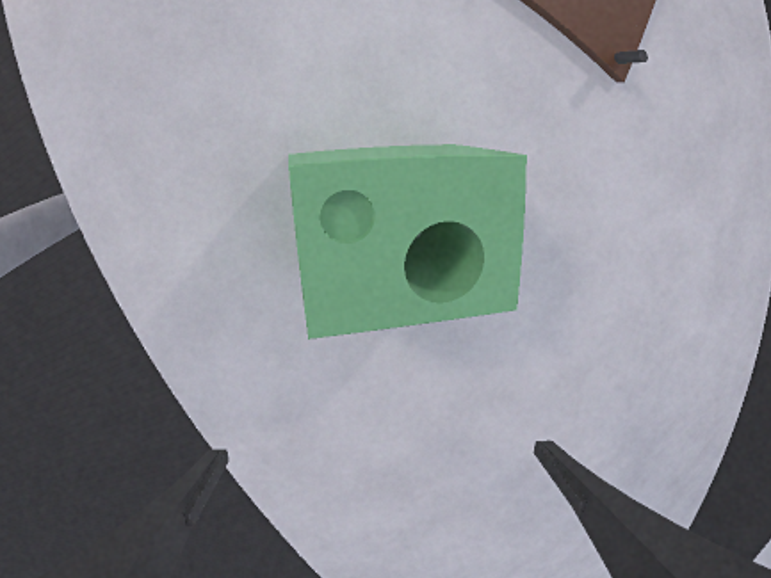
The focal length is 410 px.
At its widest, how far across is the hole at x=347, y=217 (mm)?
18 millimetres
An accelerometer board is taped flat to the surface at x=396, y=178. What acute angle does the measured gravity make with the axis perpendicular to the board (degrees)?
0°
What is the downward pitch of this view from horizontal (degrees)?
65°
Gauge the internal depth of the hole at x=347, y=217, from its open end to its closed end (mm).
4 millimetres
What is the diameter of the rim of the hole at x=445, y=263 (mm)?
31 millimetres
